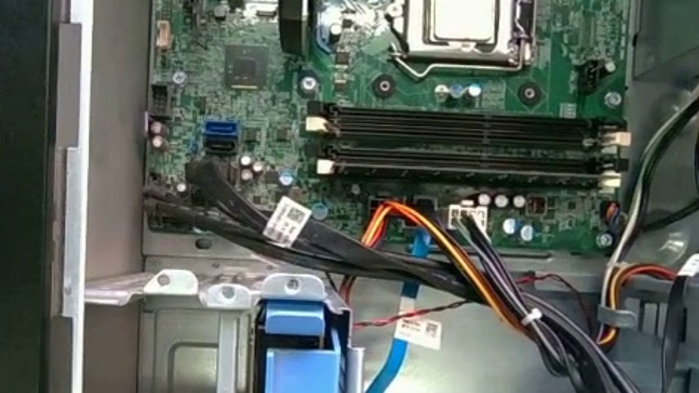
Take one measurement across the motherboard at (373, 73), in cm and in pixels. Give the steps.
Actual span ~ 24.3 cm
Edges: (152, 68), (625, 80)
Span in the image = sqrt((625 - 152)**2 + (80 - 68)**2) = 473 px
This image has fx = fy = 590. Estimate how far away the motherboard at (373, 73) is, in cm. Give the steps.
Depth = focal length * actual span / span in the image = 590 * 24.3 / 473 = 30.3 cm
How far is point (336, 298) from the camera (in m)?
0.179
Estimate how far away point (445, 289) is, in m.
0.256
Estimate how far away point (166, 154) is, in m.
0.299
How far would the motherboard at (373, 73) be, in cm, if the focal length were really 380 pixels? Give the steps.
Depth = focal length * actual span / span in the image = 380 * 24.3 / 473 = 19.5 cm
